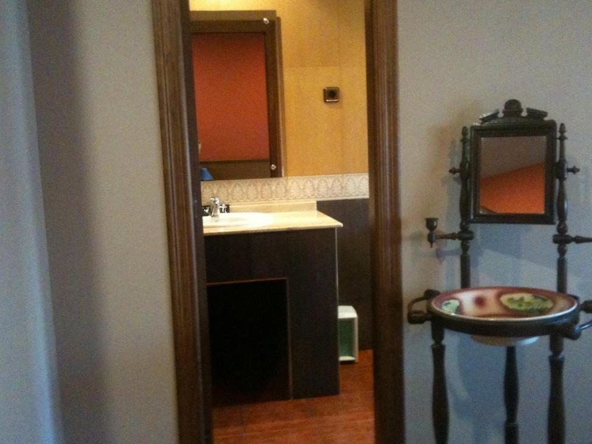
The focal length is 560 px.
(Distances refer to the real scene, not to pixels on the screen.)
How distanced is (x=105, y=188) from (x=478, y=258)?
1.37 metres

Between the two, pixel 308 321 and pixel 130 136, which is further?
pixel 308 321

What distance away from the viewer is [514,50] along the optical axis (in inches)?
80.6

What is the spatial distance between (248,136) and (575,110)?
6.02ft

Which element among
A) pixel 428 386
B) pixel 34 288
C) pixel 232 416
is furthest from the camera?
pixel 232 416

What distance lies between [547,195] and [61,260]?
1675 millimetres

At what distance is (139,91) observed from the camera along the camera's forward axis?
1.88 m

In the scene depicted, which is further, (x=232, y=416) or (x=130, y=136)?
(x=232, y=416)

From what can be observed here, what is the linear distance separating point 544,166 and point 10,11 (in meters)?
1.79

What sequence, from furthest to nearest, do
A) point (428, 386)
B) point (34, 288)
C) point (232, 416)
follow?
point (232, 416) → point (428, 386) → point (34, 288)

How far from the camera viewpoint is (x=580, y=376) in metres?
2.19

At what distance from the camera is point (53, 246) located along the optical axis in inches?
74.9

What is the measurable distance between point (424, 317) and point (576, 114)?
3.25 ft

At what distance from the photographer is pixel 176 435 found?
6.55 feet

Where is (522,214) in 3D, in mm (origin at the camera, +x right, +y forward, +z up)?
(789, 1940, 24)

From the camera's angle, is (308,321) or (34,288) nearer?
(34,288)

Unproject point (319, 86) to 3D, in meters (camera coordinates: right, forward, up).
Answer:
(0.15, 3.41, 0.82)

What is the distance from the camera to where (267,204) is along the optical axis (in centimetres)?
341

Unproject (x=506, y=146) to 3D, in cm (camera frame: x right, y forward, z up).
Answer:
(74, 195, 26)

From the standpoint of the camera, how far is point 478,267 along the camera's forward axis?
211 centimetres

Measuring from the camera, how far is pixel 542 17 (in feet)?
6.71

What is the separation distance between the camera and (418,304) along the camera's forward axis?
2.09 m

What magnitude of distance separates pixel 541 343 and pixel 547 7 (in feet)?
4.15
